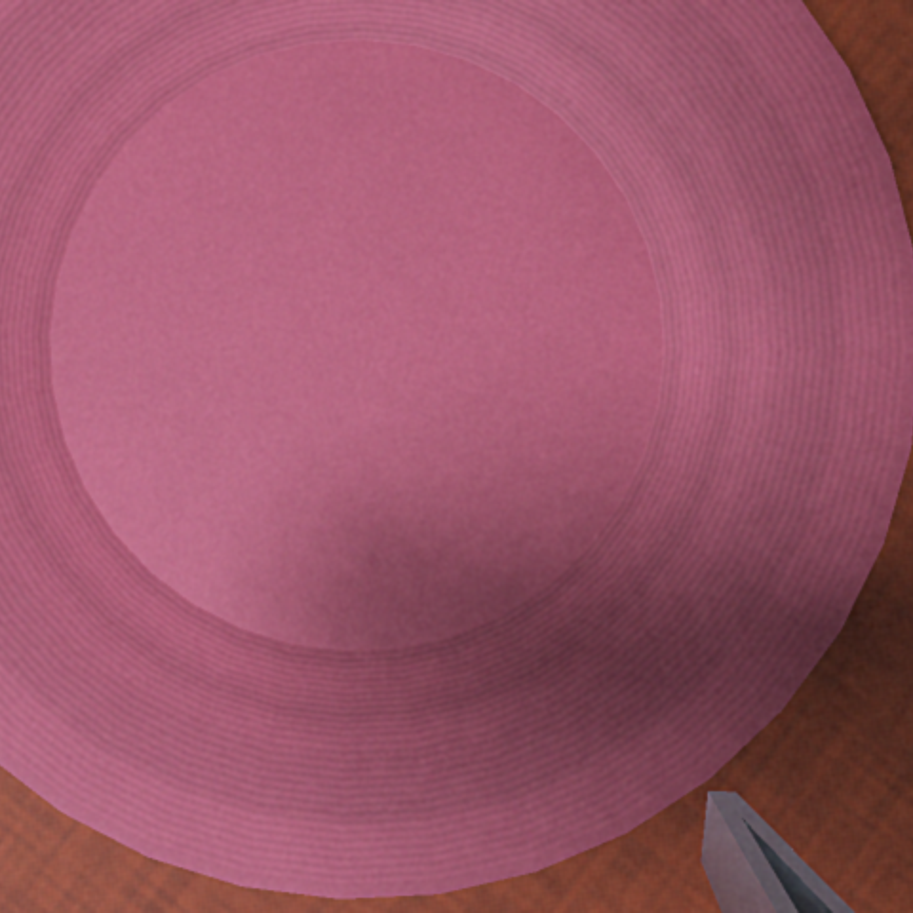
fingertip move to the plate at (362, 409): Right by 0.3 in, up by 0.5 in and forward by 5.7 in.
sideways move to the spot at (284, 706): Left by 0.3 in.
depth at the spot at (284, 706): 11.5 in.
